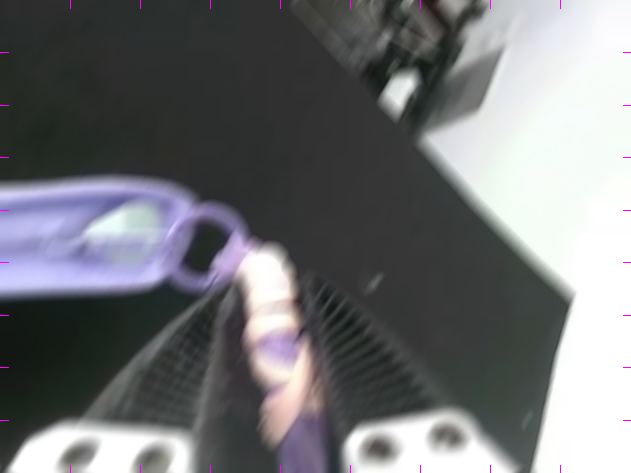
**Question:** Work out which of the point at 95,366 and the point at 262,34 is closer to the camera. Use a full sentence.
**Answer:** From the camera's viewpoint, the closer of the point at 95,366 and the point at 262,34 is the point at 95,366.

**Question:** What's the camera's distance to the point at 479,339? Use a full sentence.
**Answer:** By my estimate, the point at 479,339 is 47.8cm from the camera.

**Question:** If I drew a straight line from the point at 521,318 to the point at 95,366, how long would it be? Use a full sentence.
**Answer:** The distance separating the point at 521,318 and the point at 95,366 is roughly 44.7cm.

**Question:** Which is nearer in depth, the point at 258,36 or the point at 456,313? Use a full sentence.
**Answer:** In the comparison between the point at 258,36 and the point at 456,313, the closer to the camera is the point at 258,36.

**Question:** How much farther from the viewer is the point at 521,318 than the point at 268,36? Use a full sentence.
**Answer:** Measured from the camera, the point at 521,318 sits behind the point at 268,36 by 11.9cm.

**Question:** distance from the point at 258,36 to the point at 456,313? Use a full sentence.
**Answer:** The straight-line distance between the point at 258,36 and the point at 456,313 is 33.2cm.

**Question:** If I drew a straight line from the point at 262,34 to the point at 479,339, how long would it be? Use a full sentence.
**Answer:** The distance from the point at 262,34 to the point at 479,339 is 37.3cm.

